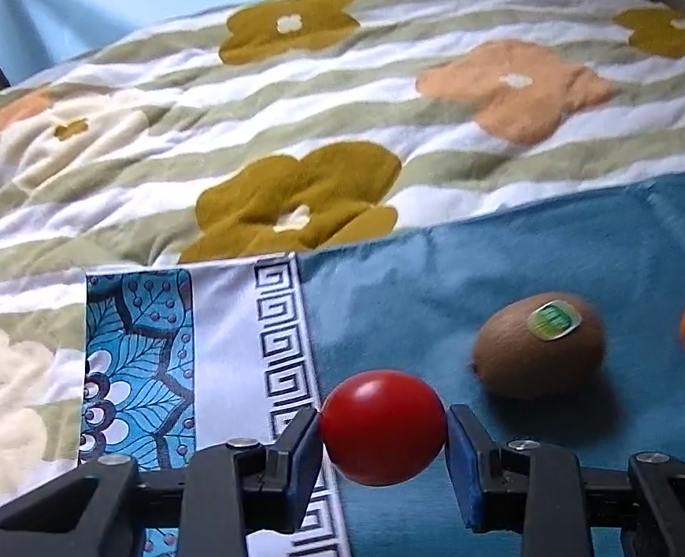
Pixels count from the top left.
am i right that the spot at pixel (166, 436) is further from camera than the spot at pixel (285, 181)
[A] No
[B] Yes

[A] No

What's the depth to the spot at pixel (450, 386)?
[A] 28.1 centimeters
[B] 45.1 centimeters

[A] 28.1 centimeters

Okay, the spot at pixel (113, 365) versus the spot at pixel (22, 330): which one's closer to the camera?
[A] the spot at pixel (113, 365)
[B] the spot at pixel (22, 330)

[A] the spot at pixel (113, 365)

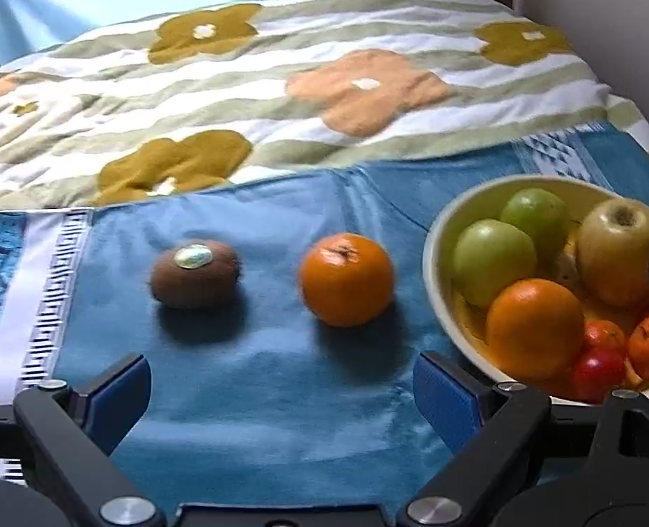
am i right that the spot at pixel (631, 473) is further from camera than the spot at pixel (638, 282)
[A] No
[B] Yes

[A] No

What's the depth to the spot at pixel (349, 354)?
[A] 32.8 centimeters
[B] 48.3 centimeters
[C] 104.8 centimeters
[D] 71.1 centimeters

[A] 32.8 centimeters

Okay, the spot at pixel (615, 100) versus the spot at pixel (327, 325): which one's closer to the camera?
[A] the spot at pixel (327, 325)
[B] the spot at pixel (615, 100)

[A] the spot at pixel (327, 325)

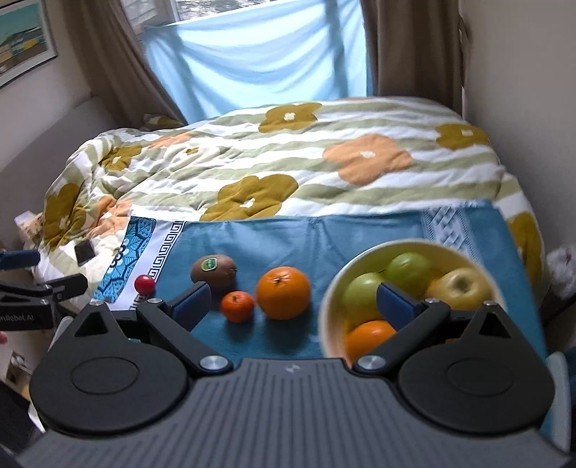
am i right that the spot at pixel (179, 173) is further from camera than the spot at pixel (202, 103)
[A] No
[B] Yes

[A] No

What's the depth to the spot at pixel (395, 238)?
[A] 21.3 centimeters
[B] 35.4 centimeters
[C] 58.9 centimeters
[D] 98.0 centimeters

[B] 35.4 centimeters

Okay, the spot at pixel (477, 268) versus the spot at pixel (275, 81): which one's closer to the camera?
[A] the spot at pixel (477, 268)
[B] the spot at pixel (275, 81)

[A] the spot at pixel (477, 268)

